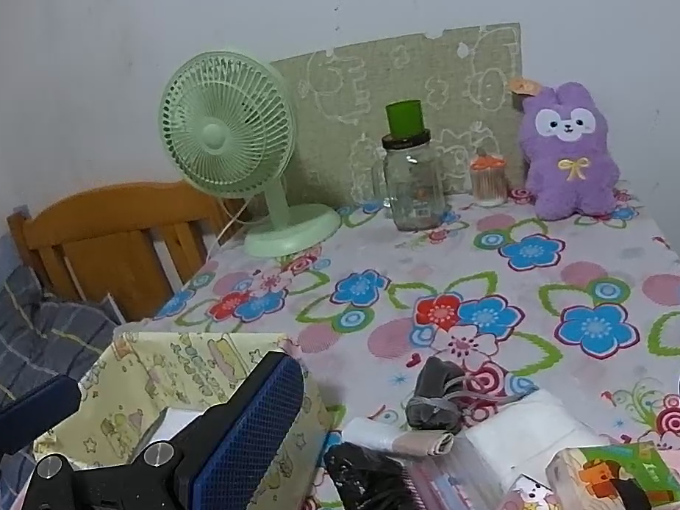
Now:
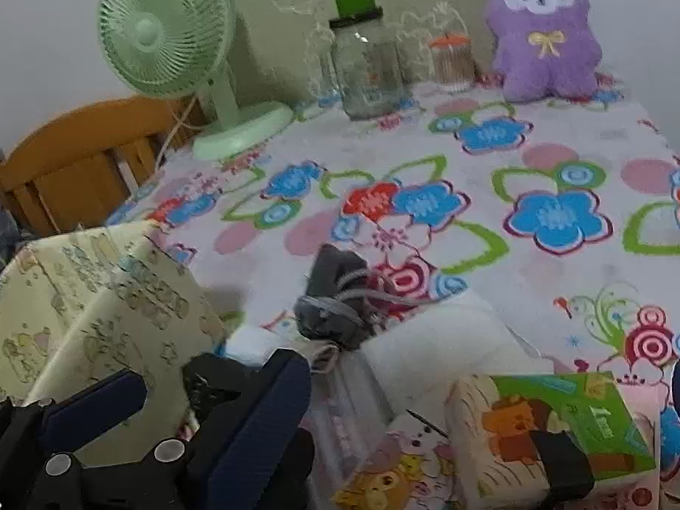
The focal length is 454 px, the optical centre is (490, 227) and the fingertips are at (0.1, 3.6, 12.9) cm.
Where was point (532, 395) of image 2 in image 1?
[607, 458]
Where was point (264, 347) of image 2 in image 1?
[390, 436]
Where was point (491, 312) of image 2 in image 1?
[561, 406]
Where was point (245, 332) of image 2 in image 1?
[360, 423]
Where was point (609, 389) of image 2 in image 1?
[652, 452]
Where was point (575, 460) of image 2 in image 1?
[639, 495]
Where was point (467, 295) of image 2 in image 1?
[540, 393]
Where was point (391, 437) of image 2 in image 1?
[515, 492]
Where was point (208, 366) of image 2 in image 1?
[348, 452]
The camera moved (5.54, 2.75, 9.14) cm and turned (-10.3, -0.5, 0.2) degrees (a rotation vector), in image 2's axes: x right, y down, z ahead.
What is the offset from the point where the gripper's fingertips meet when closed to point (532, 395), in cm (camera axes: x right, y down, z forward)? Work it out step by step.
In image 1: (607, 458)
Lens distortion: too large to triangulate
Estimated depth ≈ 16.5 cm
Right of the camera ≈ 1.6 cm
Down from the camera ≈ 6.5 cm
Offset = (right, down, depth) - fingertips = (1.6, 6.5, 16.5) - (0.1, 3.6, 12.9) = (1.5, 2.9, 3.6) cm
Would closing now pinch that exact spot? no
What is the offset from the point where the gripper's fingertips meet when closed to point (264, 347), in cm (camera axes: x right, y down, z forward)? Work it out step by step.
In image 1: (390, 436)
Lens distortion: too large to triangulate
Estimated depth ≈ 23.4 cm
Right of the camera ≈ -13.2 cm
Down from the camera ≈ 7.0 cm
Offset = (right, down, depth) - fingertips = (-13.2, 7.0, 23.4) - (0.1, 3.6, 12.9) = (-13.3, 3.4, 10.5) cm
Would closing now pinch that exact spot? no
